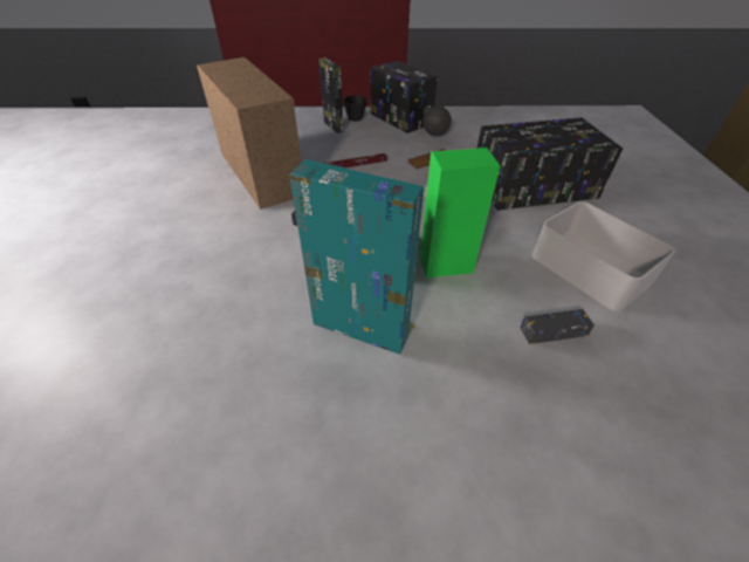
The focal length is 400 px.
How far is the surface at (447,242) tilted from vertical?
approx. 0°
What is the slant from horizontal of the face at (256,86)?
approx. 0°
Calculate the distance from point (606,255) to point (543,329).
approx. 20.0 centimeters
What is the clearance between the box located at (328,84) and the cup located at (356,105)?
approx. 2.8 centimeters
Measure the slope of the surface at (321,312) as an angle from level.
approx. 90°
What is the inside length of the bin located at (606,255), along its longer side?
approx. 12.7 centimeters
